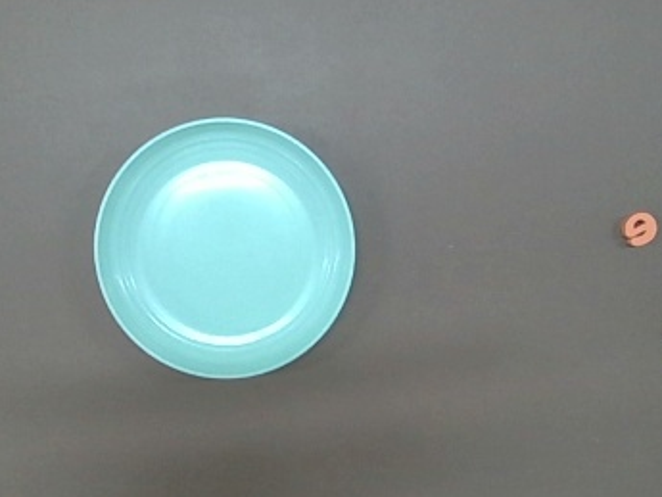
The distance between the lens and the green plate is 57.9 centimetres.
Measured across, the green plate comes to 19.6 centimetres.
